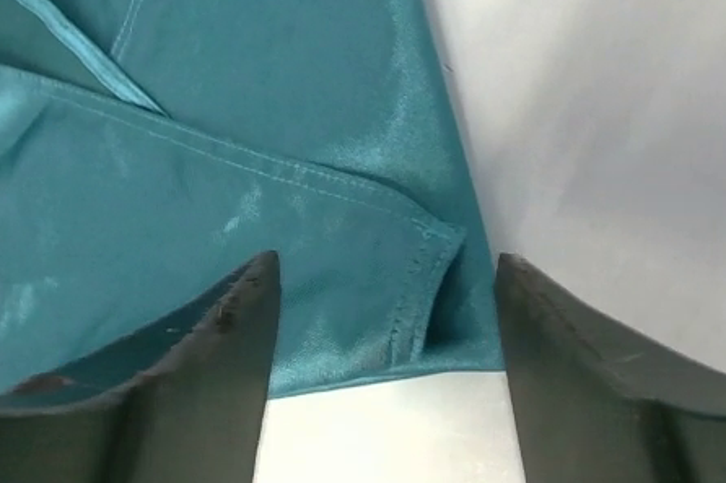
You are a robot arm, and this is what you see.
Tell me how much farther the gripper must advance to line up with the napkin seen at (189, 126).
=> 76 mm
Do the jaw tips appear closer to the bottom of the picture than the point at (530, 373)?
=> no
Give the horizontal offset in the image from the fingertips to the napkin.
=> 71 mm to the left
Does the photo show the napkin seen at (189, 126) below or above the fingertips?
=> above
